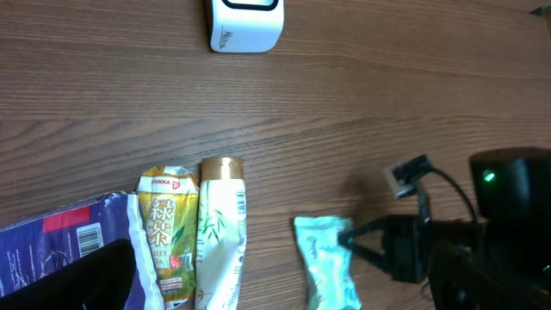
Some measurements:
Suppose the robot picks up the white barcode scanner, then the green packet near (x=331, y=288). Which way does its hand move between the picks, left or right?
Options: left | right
right
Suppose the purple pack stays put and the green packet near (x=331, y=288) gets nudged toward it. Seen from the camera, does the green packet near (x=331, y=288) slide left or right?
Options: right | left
left
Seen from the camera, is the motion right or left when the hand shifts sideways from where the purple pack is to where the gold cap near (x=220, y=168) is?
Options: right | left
right
